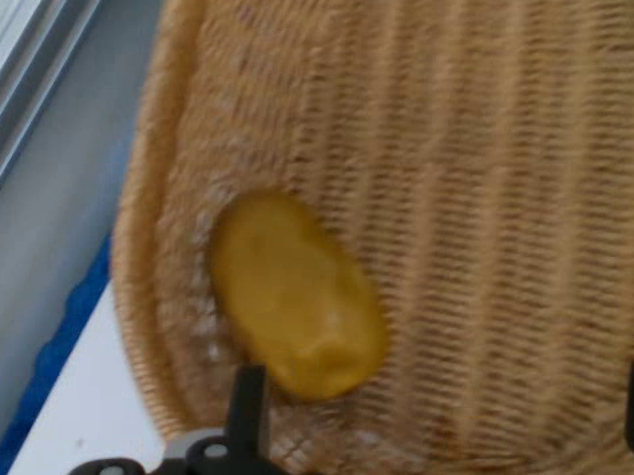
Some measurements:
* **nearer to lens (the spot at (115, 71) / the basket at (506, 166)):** basket at (506, 166)
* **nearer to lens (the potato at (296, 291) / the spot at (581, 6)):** potato at (296, 291)
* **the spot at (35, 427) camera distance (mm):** 386
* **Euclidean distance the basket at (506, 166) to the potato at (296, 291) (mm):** 121
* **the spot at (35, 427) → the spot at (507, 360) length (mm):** 223
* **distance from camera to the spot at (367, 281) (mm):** 322
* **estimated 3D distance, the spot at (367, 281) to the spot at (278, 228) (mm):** 42
